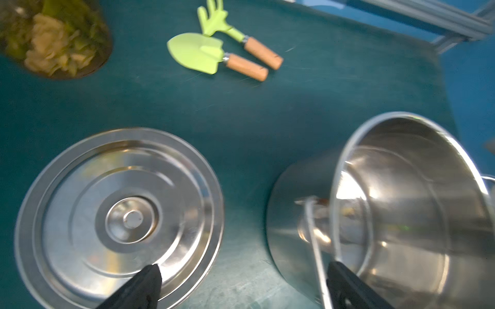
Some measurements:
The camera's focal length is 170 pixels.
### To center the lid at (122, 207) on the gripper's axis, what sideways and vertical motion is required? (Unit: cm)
The in-plane displacement from the gripper axis to the lid at (122, 207) amounts to 17 cm to the left and 8 cm down.

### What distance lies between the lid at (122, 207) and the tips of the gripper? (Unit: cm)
Around 23 cm, I'd say.

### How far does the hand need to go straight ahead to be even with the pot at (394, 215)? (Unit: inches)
It's 7 in.

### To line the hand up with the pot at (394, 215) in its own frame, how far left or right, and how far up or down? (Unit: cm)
In the end effector's frame, pointing the fingers straight at the pot at (394, 215) calls for a shift of 27 cm to the right and 14 cm down.

